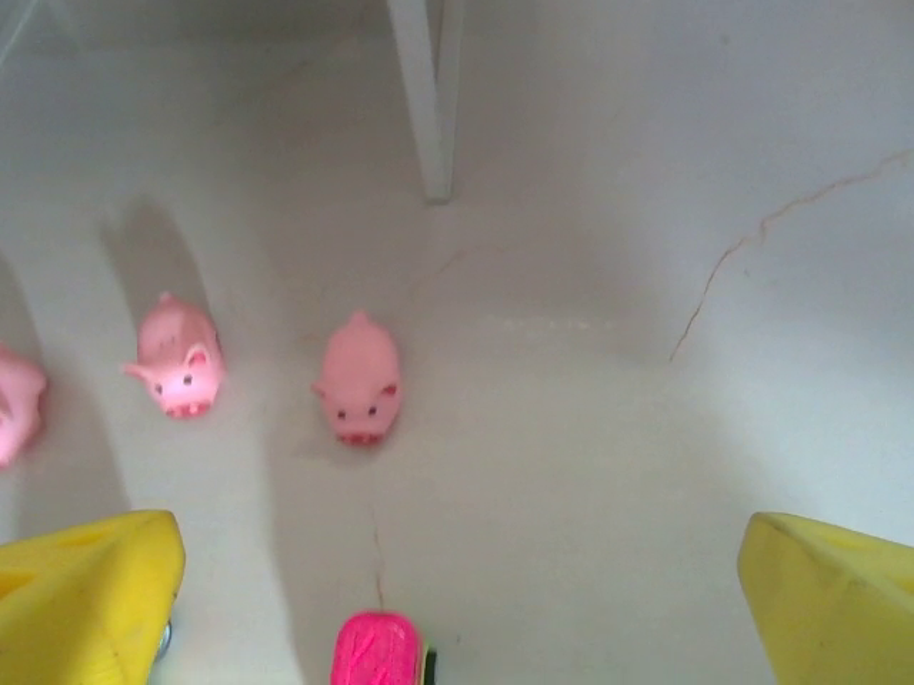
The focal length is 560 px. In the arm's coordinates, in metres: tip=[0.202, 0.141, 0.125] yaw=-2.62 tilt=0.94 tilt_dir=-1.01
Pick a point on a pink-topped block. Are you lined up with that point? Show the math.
Pink-topped block: at (379, 645)
Where the gripper would land if lowered vertically: (479, 586)
Gap right in the picture ≈ -0.028 m
Gap up in the picture ≈ -0.017 m
Picture right, in the arm's axes = (cos(yaw), sin(yaw)) = (cos(-2.62), sin(-2.62)) = (-0.867, -0.498)
Picture up, in the arm's axes = (-sin(yaw), cos(yaw)) = (0.498, -0.867)
Move = gap right · picture right + gap up · picture up = -0.028 · (-0.867, -0.498) + (-0.017) · (0.498, -0.867) = (0.016, 0.029) m
Target = tip + move = (0.202, 0.141) + (0.016, 0.029) = (0.218, 0.170) m
Distance to move = √(0.016² + 0.029²) = 0.033 m
Lined up (within 0.02 m)? 0.033 ≥ 0.02, so no
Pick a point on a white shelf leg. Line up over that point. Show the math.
White shelf leg: at (430, 92)
Where the gripper would land if lowered vertically: (479, 586)
Gap right in the picture ≈ -0.015 m
Gap up in the picture ≈ 0.171 m
Picture right, in the arm's axes = (cos(yaw), sin(yaw)) = (cos(-2.62), sin(-2.62)) = (-0.867, -0.498)
Picture up, in the arm's axes = (-sin(yaw), cos(yaw)) = (0.498, -0.867)
Move = gap right · picture right + gap up · picture up = -0.015 · (-0.867, -0.498) + 0.171 · (0.498, -0.867) = (0.098, -0.141) m
Target = tip + move = (0.202, 0.141) + (0.098, -0.141) = (0.300, 0.000) m
Distance to move = √(0.098² + (-0.141)²) = 0.172 m
Already lined up (within 0.02 m)? 0.172 ≥ 0.02, so no
